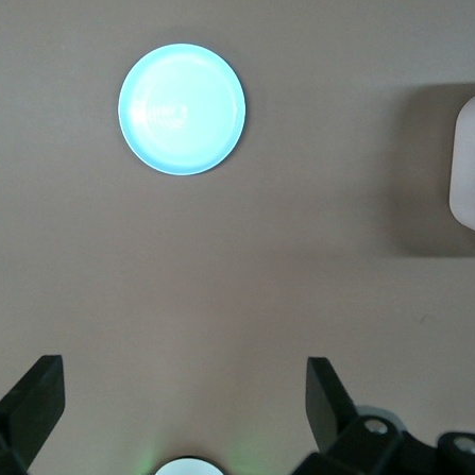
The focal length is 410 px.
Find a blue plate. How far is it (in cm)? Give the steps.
Position in the image: (182, 98)
Edges: (136, 64), (227, 154)
Size in pixels = √((227 − 136)² + (154 − 64)²) = 128 px
True size ≈ 18.5 cm
Depth = focal length × true size / size in pixels = 410 × 18.5 / 128 = 59.3 cm
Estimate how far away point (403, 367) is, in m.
0.67
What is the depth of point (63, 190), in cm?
64.6
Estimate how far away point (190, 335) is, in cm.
68.0
